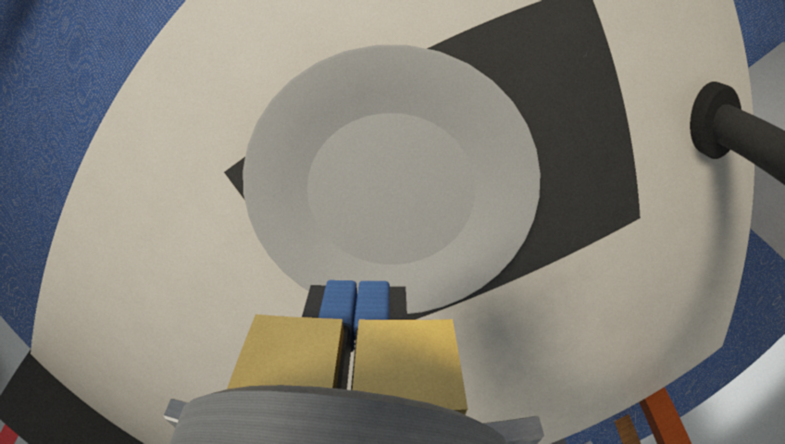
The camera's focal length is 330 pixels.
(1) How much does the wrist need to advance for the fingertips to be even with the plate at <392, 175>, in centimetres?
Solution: 19.4 centimetres.
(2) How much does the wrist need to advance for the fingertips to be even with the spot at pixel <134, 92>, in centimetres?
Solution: 19.9 centimetres.
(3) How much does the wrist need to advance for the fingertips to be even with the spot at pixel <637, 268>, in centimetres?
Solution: 19.7 centimetres.
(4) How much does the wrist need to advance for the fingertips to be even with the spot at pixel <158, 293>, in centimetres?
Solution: 20.1 centimetres.
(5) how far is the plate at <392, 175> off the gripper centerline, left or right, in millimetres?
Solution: Right by 11 millimetres.
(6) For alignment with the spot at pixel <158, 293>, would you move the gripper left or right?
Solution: Left.
